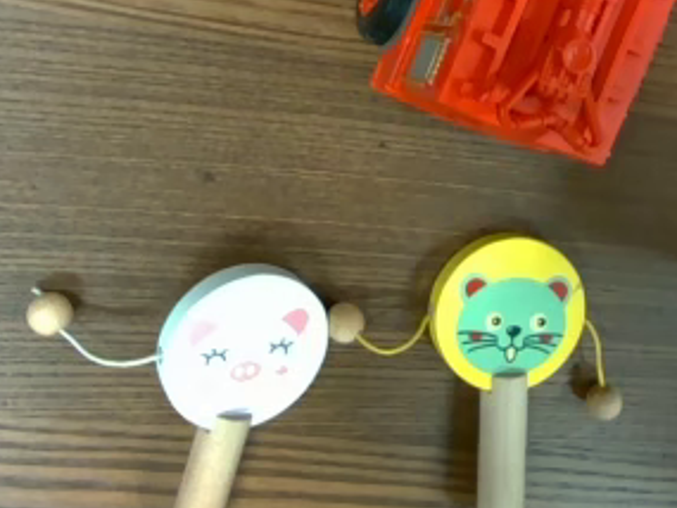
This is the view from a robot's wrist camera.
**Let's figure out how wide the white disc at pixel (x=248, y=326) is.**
0.048 m

